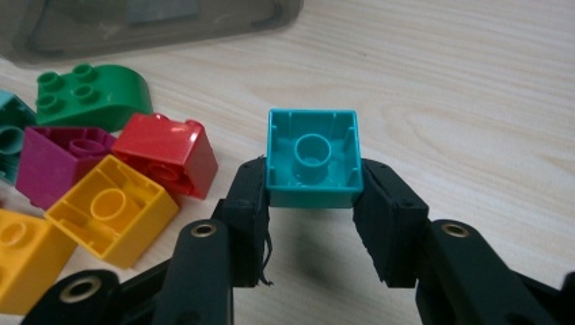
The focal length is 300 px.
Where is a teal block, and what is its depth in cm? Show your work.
Position in the image: (313, 180)
Edge pixels: (314, 110), (314, 207)
Size in pixels = 207 - 110 = 97 px
Real size ≈ 3.2 cm
Depth = focal length * real size / size in pixels = 300 * 3.2 / 97 = 9.9 cm
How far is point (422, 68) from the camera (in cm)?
18.5
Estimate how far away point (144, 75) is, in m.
0.18
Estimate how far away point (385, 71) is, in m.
0.18
